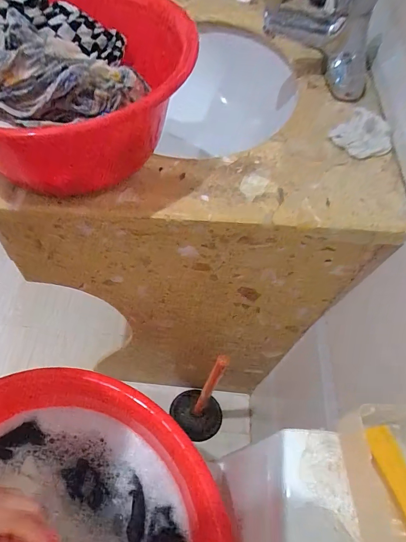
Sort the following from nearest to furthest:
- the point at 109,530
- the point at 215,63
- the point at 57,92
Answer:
the point at 57,92
the point at 109,530
the point at 215,63

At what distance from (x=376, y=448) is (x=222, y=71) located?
67.6cm

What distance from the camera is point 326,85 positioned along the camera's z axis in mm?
618

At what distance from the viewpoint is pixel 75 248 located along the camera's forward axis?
1.725 ft

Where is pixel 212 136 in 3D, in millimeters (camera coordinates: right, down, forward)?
(6, -279, 827)

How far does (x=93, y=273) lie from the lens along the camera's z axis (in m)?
0.58

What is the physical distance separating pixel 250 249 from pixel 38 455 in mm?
483

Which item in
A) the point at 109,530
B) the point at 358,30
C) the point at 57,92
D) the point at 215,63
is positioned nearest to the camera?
the point at 57,92

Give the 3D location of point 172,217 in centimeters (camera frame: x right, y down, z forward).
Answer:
(-4.5, -6.0, 44.6)

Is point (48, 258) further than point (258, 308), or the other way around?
point (258, 308)

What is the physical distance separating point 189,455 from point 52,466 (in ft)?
0.82

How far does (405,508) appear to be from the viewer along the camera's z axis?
0.30m

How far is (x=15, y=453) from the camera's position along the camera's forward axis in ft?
1.61

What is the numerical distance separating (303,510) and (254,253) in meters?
0.33

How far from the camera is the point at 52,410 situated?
1.786 feet

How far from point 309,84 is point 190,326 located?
1.499 ft

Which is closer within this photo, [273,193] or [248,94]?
[273,193]

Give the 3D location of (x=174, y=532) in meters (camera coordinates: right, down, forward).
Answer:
(-0.043, 0.404, 0.460)

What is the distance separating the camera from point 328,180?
0.49 m

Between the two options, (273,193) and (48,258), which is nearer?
(273,193)

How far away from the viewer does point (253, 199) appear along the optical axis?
460 mm

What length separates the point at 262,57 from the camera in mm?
710

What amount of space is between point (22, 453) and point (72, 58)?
0.57 meters
